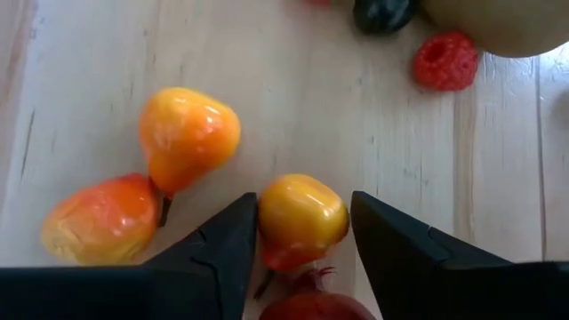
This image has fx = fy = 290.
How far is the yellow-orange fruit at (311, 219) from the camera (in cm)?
9.7
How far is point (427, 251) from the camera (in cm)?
6.2
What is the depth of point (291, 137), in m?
0.119
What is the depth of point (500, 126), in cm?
13.2
